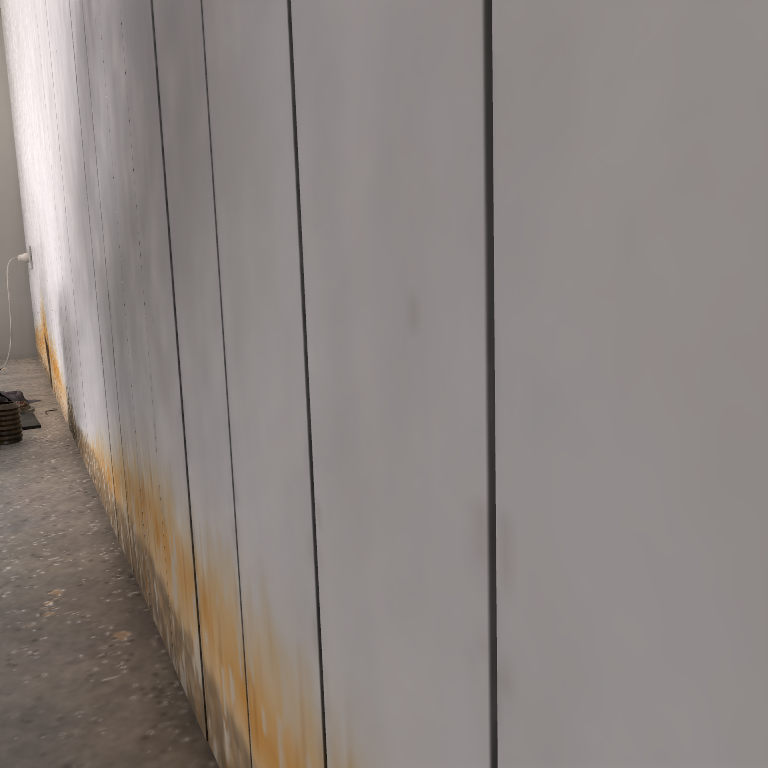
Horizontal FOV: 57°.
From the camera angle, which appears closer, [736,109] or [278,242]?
[736,109]

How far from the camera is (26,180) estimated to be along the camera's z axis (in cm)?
233.1

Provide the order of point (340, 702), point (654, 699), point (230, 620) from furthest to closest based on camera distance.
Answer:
point (230, 620), point (340, 702), point (654, 699)

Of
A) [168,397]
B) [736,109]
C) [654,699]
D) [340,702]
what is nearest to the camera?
[736,109]

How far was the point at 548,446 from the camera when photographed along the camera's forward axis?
0.137 m

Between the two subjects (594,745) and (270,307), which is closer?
(594,745)

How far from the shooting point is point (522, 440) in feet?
0.471

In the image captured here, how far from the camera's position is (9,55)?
2.590 m

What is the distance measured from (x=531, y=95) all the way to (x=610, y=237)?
34 mm

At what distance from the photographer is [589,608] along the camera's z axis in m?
0.131

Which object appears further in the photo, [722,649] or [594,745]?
[594,745]

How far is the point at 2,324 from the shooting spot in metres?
3.116

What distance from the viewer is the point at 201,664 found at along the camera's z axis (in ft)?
1.546

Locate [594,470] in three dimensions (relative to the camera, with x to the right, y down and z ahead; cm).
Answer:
(3.8, 1.6, 12.6)

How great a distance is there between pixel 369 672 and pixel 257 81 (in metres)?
0.213

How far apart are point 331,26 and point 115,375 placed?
0.598 m

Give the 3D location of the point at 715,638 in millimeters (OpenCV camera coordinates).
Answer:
(50, 39, 107)

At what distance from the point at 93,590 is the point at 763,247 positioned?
2.490 feet

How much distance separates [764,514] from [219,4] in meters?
0.291

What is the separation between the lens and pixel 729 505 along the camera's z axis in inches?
4.03

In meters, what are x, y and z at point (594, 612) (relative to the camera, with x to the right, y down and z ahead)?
(0.039, 0.042, 0.130)

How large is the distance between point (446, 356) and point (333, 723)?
0.164 m

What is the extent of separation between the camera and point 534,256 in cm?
13.5
